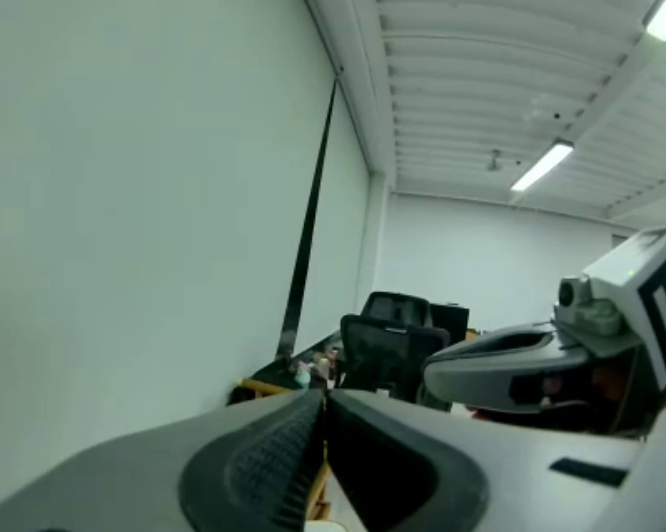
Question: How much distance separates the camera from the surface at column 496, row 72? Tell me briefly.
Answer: The z-distance from the camera to the surface at column 496, row 72 is 157.1 cm.

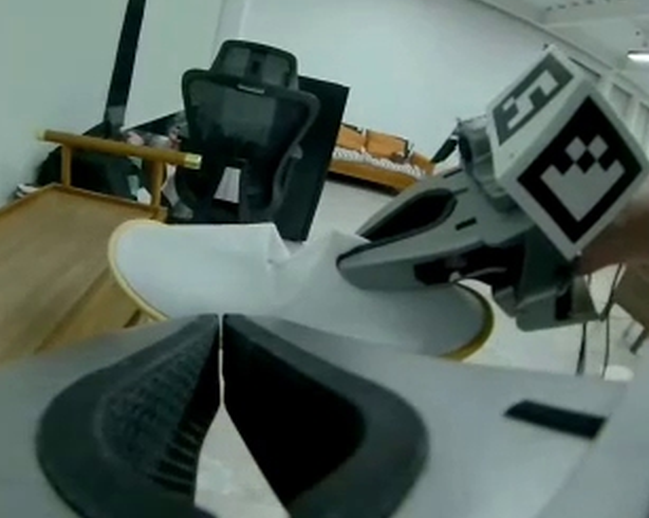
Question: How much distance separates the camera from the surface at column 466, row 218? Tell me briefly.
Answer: The z-distance from the camera to the surface at column 466, row 218 is 19.2 cm.

